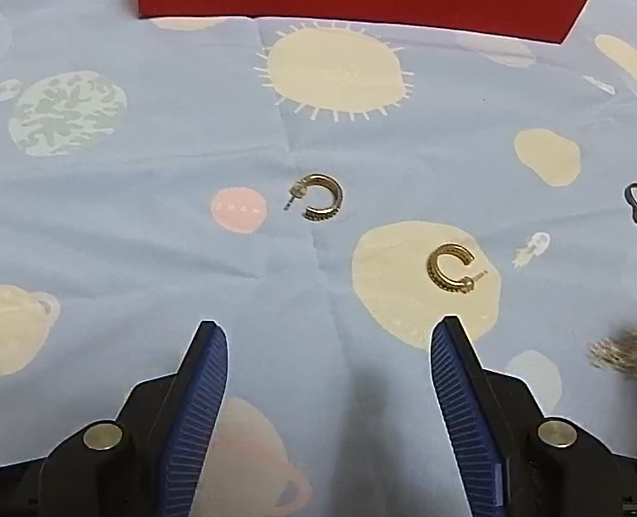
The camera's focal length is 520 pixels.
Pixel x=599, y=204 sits 20.9cm from the camera.
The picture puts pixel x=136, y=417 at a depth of 8.9cm.
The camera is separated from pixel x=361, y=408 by 15.4cm.
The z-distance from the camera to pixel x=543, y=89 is 24.0cm.
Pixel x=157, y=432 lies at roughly 8.4cm from the camera.
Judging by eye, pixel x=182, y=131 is 19.5cm from the camera.
